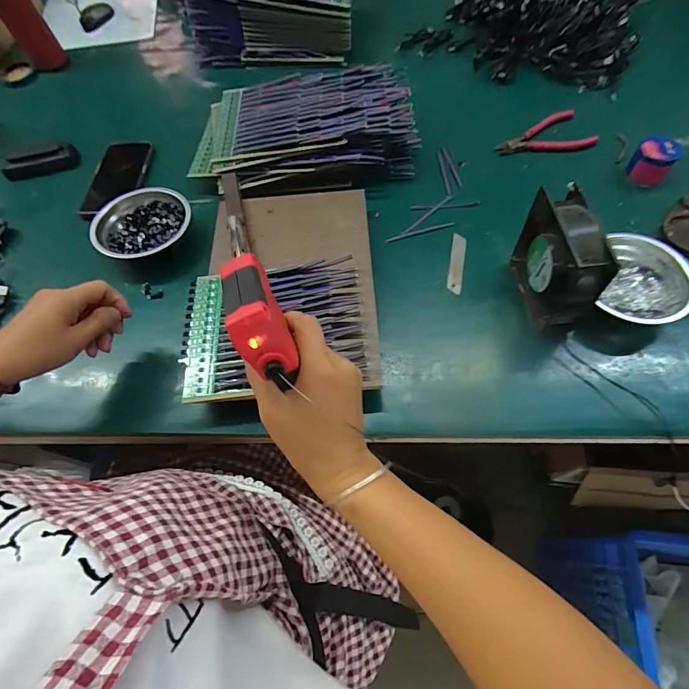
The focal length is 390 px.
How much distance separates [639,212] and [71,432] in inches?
29.31

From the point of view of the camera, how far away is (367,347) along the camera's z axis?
0.425 m

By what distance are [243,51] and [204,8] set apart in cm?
8.2

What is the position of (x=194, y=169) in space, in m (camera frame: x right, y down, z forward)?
(-0.220, -0.259, 0.600)

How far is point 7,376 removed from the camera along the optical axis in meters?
0.365

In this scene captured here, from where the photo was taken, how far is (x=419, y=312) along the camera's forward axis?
1.588 ft

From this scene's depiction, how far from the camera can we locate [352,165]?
56.8 centimetres

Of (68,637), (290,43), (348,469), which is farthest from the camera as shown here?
(290,43)

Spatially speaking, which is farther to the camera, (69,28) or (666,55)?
(69,28)

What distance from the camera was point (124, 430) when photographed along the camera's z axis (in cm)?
42.8

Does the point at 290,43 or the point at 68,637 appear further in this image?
the point at 290,43

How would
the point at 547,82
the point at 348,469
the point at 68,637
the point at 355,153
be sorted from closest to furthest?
the point at 68,637 → the point at 348,469 → the point at 355,153 → the point at 547,82

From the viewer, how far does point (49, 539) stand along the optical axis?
0.693ft

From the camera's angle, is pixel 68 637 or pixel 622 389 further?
pixel 622 389

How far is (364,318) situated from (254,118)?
376 millimetres

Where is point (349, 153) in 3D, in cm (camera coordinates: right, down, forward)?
(0.9, -26.9, 55.9)

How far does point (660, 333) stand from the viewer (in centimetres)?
43.4

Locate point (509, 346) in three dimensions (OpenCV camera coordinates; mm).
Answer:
(194, 3, 447)

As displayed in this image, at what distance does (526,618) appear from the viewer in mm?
195

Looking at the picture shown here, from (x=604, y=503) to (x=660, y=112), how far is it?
70.8 centimetres

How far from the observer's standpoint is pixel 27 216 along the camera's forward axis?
2.563 ft

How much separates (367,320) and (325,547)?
0.816ft

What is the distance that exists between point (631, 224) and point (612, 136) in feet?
0.635
